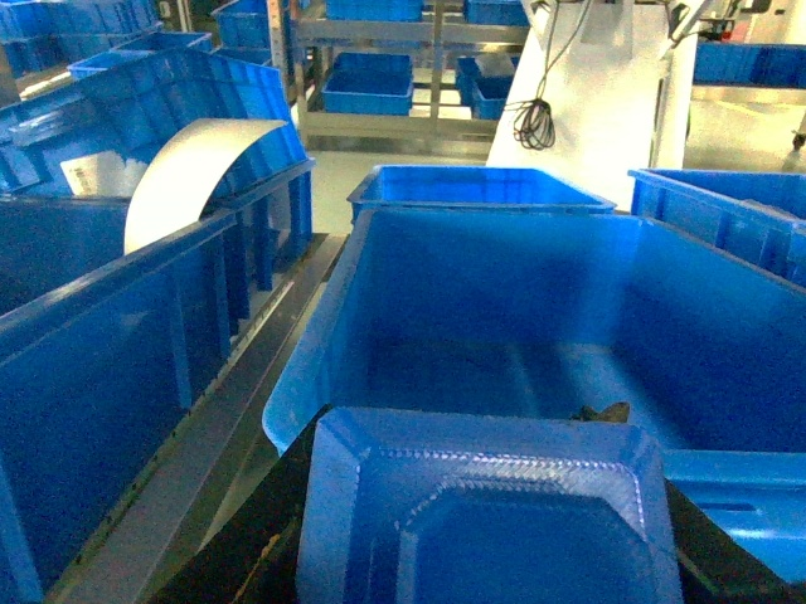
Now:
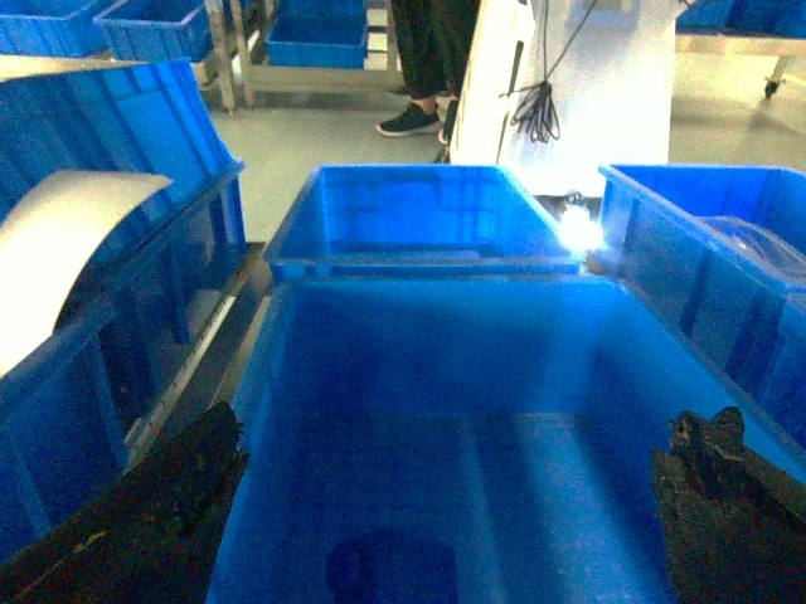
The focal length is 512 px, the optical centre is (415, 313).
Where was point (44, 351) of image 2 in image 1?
[193, 228]
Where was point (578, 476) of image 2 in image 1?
[612, 381]
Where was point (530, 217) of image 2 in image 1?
[566, 194]
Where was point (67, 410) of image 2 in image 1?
[201, 282]
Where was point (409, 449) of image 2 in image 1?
[464, 359]
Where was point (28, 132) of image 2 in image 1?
[181, 89]
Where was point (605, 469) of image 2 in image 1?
[636, 378]
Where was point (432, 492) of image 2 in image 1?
[485, 384]
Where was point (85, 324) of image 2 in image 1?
[217, 219]
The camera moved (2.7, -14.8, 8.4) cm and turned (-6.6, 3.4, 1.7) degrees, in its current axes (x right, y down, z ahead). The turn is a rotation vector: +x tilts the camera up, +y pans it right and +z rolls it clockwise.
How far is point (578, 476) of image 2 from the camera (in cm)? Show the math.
In image 1: (612, 381)
Lens distortion: small
Without the rotation = (612, 381) rotated by (6.6, -3.4, -1.7) degrees = (577, 316)
Parallax in y = 316 − 476 = -160 px
Pixels from centre = 316 − 313 = 3 px
Depth = (focal length × move down − pixels from centre × move ahead) ÷ parallax = (512 × (-14.8) − 3 × 8.4) ÷ (-160) = (-7577.6 − 25.2) ÷ (-160) = -7602.8 ÷ (-160) = 47.5 cm
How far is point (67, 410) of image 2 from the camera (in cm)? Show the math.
In image 1: (201, 282)
Lens distortion: small
Without the rotation = (201, 282) rotated by (6.6, -3.4, -1.7) degrees = (159, 228)
Parallax in y = 228 − 410 = -182 px
Pixels from centre = 228 − 313 = -85 px
Depth = (focal length × move down − pixels from centre × move ahead) ÷ parallax = (512 × (-14.8) − (-85) × 8.4) ÷ (-182) = (-7577.6 − (-714)) ÷ (-182) = -6863.6 ÷ (-182) = 37.7 cm
